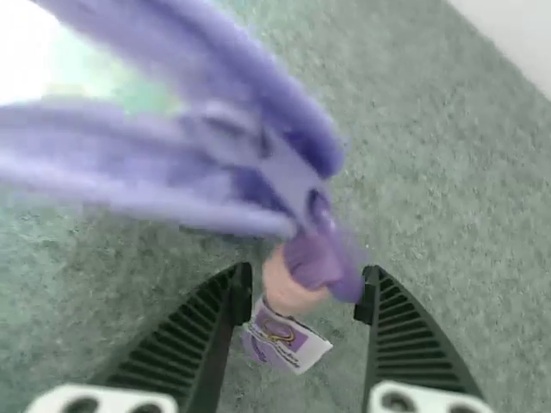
<question>Tell me: the surface at (321,270) or the surface at (483,362), which is nearer the camera?</question>
<answer>surface at (321,270)</answer>
<question>how far is the surface at (300,394) from the surface at (483,362) in real life
Report lengths in inches. Number only.</question>
<answer>4.9</answer>
<question>Which is further into the scene, the surface at (124,363) or the surface at (300,394)?</question>
<answer>surface at (300,394)</answer>
<question>Roughly how far is the surface at (77,295) from the surface at (321,270) in the actual scene, in inches? Number only.</question>
<answer>6.4</answer>
<question>Am I right that the surface at (28,73) is closer to the camera than the surface at (77,295), or not?</question>
<answer>No</answer>
<question>What distance separates the surface at (479,335) from the camera, in inches? Number only.</question>
<answer>10.2</answer>
<question>Could you work out the distance between the surface at (28,73) and the surface at (479,335), in inches? Number only.</question>
<answer>13.7</answer>
